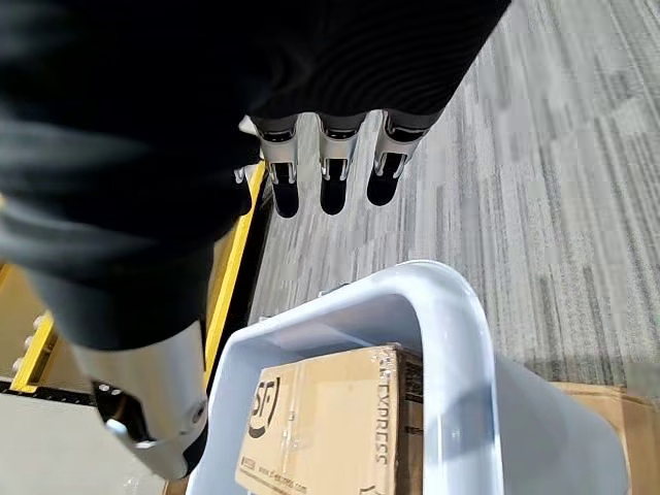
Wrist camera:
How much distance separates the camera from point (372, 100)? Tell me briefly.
It's roughly 8.3cm from the lens.
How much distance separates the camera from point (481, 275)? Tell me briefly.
It's roughly 60.7cm from the lens.
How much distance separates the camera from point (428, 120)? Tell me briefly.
It's roughly 10.8cm from the lens.
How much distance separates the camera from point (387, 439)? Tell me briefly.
It's roughly 19.8cm from the lens.
